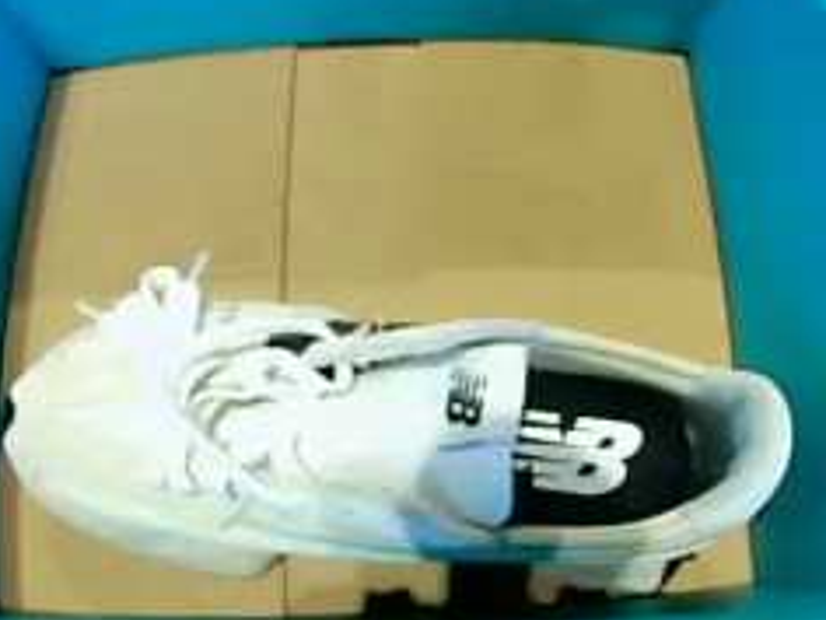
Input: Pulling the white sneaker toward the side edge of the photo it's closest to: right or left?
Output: left
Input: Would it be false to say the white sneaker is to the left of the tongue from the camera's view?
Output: no
